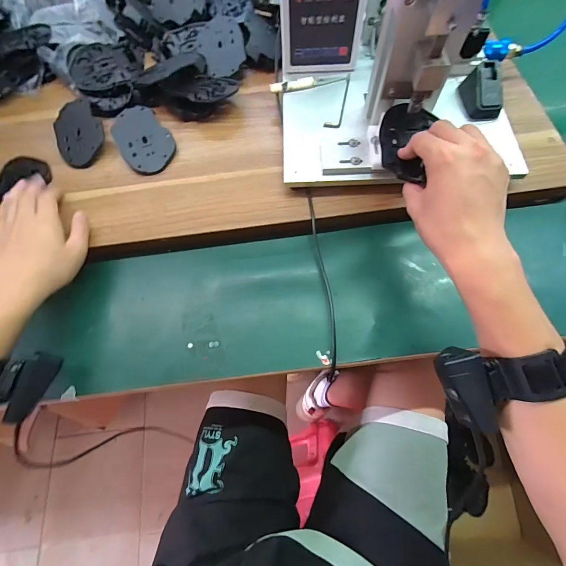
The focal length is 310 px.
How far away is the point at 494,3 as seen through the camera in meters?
0.70

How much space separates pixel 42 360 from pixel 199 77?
17.74 inches

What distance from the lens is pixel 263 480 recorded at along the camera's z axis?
1.408 ft

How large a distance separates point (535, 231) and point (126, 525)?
1267 mm

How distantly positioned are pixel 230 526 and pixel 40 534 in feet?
3.21

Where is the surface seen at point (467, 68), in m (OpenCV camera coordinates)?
(0.265, -0.307, 0.441)

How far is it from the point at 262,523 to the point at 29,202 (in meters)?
0.50

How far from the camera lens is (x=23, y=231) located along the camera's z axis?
35.5 centimetres

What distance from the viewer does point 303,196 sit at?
40.9 cm

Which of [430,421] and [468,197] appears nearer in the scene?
[468,197]

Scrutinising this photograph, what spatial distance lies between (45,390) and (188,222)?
25.3cm

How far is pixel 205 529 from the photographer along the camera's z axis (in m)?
0.39

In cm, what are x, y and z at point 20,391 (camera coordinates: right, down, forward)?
(-27.0, 11.2, 31.7)

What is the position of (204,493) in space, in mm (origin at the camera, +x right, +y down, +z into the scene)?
(-107, 286, 419)

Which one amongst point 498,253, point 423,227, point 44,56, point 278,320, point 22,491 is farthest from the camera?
point 22,491

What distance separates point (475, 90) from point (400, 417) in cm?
46.5

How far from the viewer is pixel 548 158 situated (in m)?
0.41

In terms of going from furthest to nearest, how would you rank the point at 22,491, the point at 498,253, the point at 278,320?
the point at 22,491 → the point at 278,320 → the point at 498,253

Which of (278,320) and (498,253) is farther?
(278,320)

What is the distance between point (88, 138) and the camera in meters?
0.45

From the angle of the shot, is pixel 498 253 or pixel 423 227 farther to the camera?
pixel 423 227

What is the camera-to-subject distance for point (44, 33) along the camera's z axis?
521mm

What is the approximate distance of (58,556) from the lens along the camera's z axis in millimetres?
896
